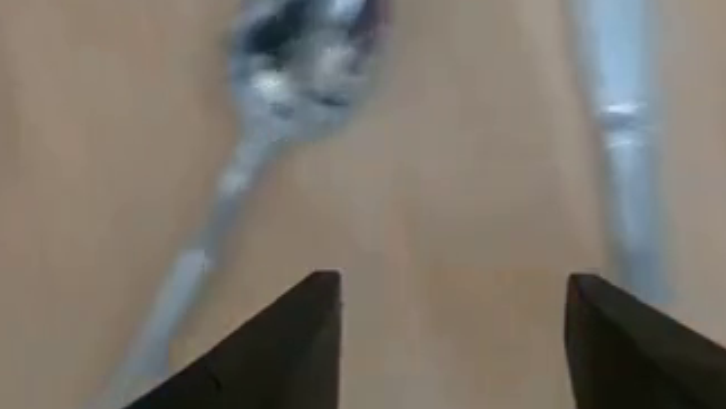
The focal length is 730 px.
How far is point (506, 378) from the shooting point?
0.197m

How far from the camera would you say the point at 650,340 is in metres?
0.082

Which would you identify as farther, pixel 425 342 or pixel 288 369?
pixel 425 342

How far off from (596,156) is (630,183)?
0.012m

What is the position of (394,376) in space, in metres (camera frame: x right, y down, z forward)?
(0.009, 0.046, 0.197)

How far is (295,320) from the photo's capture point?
3.35 inches

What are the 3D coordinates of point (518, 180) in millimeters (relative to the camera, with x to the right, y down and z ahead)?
(43, -7, 198)

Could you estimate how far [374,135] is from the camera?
0.198m

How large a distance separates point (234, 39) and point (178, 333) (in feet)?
0.260

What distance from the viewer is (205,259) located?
0.195 metres

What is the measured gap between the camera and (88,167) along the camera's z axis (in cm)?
19.6

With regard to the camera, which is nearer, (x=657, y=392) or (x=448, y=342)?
(x=657, y=392)

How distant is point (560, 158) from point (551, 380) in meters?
0.061

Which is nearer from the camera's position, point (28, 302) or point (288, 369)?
point (288, 369)

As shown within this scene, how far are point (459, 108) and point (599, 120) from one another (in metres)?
0.039

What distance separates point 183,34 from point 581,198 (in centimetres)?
11.7

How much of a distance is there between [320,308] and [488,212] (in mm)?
116

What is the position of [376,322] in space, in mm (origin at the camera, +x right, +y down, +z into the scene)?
(4, 31, 197)

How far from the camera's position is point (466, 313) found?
0.648 feet

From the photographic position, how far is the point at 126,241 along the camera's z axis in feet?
0.642

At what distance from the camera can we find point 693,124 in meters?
0.199
